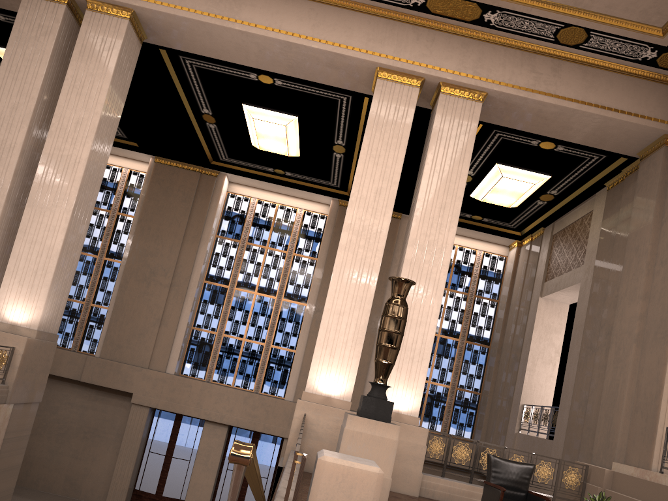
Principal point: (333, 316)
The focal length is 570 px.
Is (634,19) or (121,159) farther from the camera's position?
(121,159)

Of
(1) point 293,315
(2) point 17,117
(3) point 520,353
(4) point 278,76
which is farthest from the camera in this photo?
(1) point 293,315

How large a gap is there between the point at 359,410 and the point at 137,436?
30.7 ft

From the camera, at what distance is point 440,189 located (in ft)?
29.6

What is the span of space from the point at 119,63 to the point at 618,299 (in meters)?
8.99

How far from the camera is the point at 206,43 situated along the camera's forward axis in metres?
9.62

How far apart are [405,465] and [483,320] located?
893cm

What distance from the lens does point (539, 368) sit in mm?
13544

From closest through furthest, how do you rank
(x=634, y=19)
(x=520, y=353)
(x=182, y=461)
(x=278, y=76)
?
(x=634, y=19)
(x=278, y=76)
(x=520, y=353)
(x=182, y=461)

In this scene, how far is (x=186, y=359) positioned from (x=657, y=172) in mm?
11861

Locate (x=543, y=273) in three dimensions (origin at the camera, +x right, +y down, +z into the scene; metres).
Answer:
(5.05, -1.03, 13.87)

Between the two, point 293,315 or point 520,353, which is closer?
point 520,353

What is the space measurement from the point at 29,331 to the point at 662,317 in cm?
933

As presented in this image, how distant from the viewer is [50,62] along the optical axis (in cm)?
908

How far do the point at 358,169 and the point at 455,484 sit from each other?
4.97 m

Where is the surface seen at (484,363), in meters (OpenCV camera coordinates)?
(4.22, 1.32, 16.12)

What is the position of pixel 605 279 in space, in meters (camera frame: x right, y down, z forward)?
(4.98, -0.68, 10.56)

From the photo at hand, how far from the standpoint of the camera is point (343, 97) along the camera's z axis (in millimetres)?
10672

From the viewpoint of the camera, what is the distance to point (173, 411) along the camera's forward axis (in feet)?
48.0

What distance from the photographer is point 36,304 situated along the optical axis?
8.54m

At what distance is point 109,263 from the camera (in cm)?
1605

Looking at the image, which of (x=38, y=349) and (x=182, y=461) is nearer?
(x=38, y=349)

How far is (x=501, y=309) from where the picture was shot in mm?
15927
